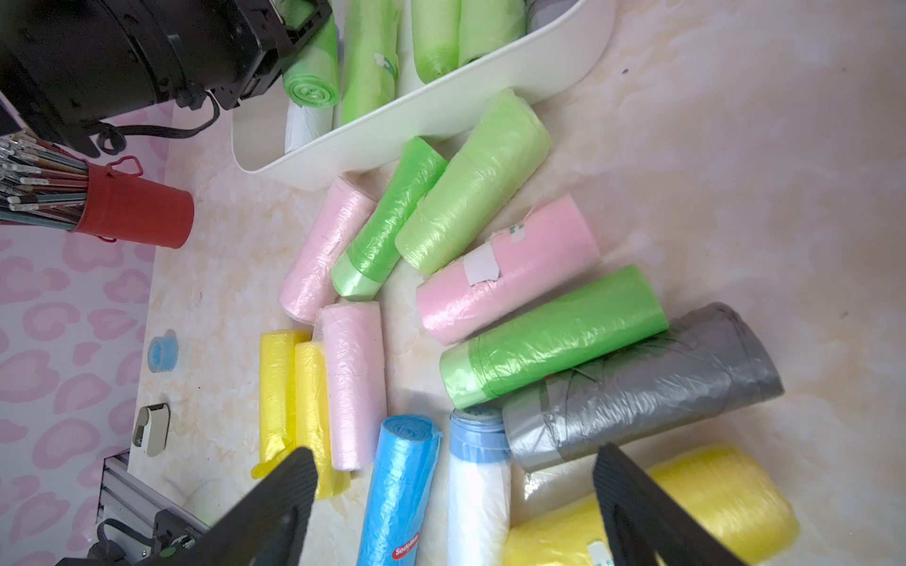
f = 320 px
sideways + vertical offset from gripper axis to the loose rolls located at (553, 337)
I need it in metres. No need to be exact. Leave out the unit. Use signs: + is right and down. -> 0.07, 0.03
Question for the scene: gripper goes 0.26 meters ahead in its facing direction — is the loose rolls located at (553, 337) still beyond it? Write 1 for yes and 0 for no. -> 0
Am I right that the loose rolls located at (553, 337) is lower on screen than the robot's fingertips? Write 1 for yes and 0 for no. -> 0
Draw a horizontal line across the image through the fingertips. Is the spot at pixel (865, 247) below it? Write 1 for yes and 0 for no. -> 0
